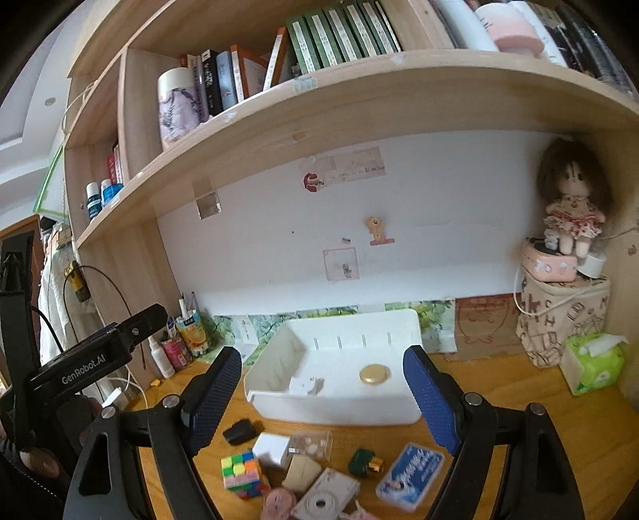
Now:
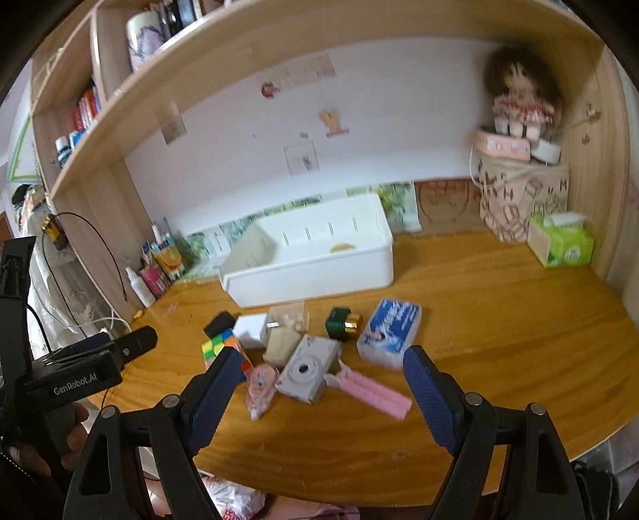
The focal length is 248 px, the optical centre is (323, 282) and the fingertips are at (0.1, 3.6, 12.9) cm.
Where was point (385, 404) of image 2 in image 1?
out of view
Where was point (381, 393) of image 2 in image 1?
out of view
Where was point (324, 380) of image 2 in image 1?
[338, 516]
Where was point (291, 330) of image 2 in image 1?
[313, 460]
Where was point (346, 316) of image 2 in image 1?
[370, 459]
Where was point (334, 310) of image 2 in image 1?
[358, 451]
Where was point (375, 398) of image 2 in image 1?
out of view
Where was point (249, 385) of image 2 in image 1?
[265, 505]
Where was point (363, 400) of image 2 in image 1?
out of view
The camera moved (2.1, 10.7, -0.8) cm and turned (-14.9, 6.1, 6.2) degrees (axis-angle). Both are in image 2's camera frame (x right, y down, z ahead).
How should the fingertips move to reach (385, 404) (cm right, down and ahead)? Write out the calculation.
In image 1: out of view, so can't triangulate
Depth by eye ≈ 22.7 cm
Right of the camera ≈ 6.4 cm
Down from the camera ≈ 12.4 cm
From the fingertips = (right, down, depth) - fingertips = (6.4, 12.4, 22.7) - (0.1, 3.6, 12.9) = (6.3, 8.8, 9.8) cm
Would closing now pinch that exact spot? no
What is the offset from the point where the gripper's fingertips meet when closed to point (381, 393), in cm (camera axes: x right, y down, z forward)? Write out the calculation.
In image 1: out of view, so can't triangulate
Depth by eye ≈ 23.8 cm
Right of the camera ≈ 6.1 cm
Down from the camera ≈ 11.7 cm
From the fingertips = (right, down, depth) - fingertips = (6.1, 11.7, 23.8) - (0.1, 3.6, 12.9) = (6.0, 8.1, 10.9) cm
Would closing now pinch that exact spot? no
